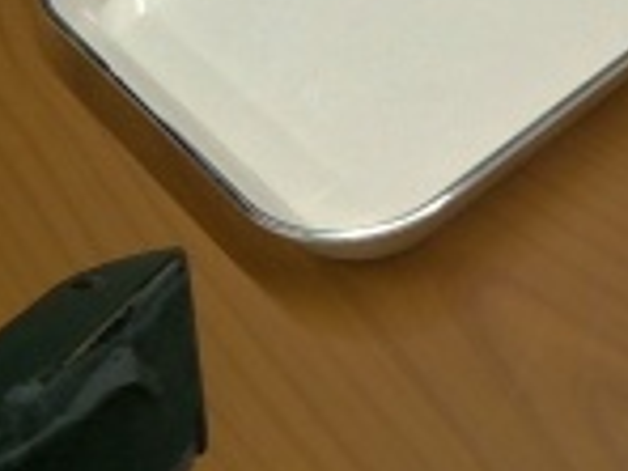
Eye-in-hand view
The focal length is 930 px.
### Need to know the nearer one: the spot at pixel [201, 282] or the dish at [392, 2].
the spot at pixel [201, 282]

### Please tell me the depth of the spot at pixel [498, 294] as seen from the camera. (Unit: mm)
199 mm

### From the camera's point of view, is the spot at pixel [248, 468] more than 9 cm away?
yes

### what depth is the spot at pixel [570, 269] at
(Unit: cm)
19.8 cm

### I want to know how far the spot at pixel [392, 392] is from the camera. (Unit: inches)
7.6 in

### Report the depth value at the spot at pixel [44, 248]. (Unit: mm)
242 mm

